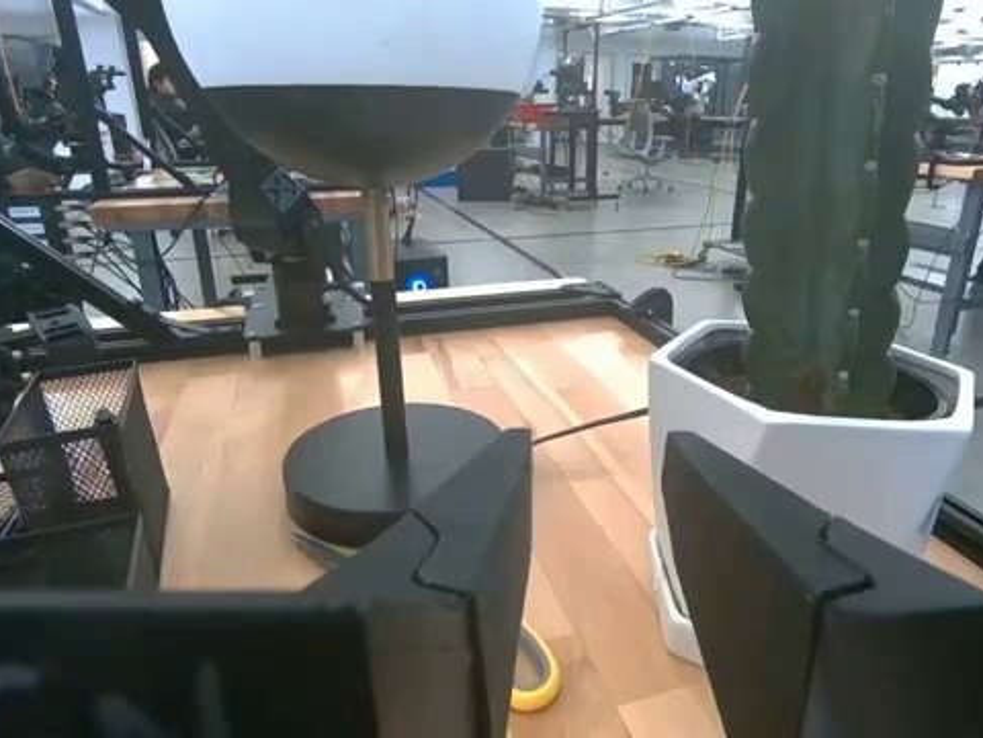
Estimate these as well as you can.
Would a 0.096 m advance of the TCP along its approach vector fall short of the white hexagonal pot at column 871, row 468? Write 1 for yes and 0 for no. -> 1
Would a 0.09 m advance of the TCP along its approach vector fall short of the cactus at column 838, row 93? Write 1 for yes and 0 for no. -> 1
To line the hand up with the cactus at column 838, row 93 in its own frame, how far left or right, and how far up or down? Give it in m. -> It's 0.103 m right and 0.066 m up.
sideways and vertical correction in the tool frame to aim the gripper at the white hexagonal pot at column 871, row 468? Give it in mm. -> You'd move 118 mm right and 69 mm down.
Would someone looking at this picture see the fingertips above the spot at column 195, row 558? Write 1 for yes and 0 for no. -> 1.
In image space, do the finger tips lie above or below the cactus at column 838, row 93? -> The finger tips appear below the cactus at column 838, row 93 in the shot.
